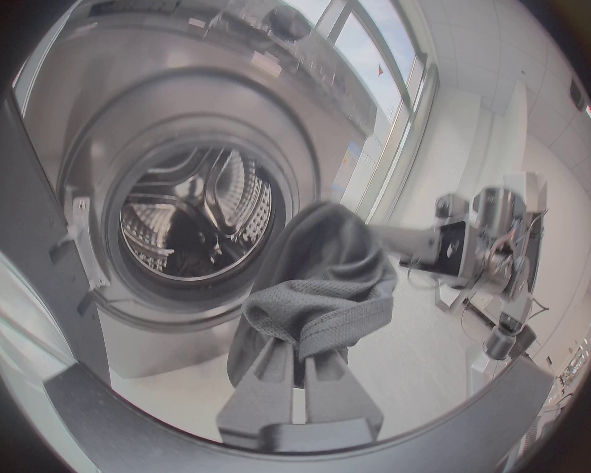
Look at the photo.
Input: Tell me if the spot at pixel (x=231, y=218) is farther away than the spot at pixel (x=222, y=190). (Y/N)
Output: Y.
Input: Is the spot at pixel (x=418, y=166) nearer to the camera than the spot at pixel (x=308, y=121), or the other way round?
Output: spot at pixel (x=308, y=121)
Input: What's farther from the viewpoint: the spot at pixel (x=316, y=125) or the spot at pixel (x=214, y=252)?
Output: spot at pixel (x=214, y=252)
Input: How far back from the lens is the spot at pixel (x=213, y=246), in inches?
Output: 21.8
Input: The spot at pixel (x=222, y=190) and the spot at pixel (x=308, y=121): distance, in inches?
Output: 14.6
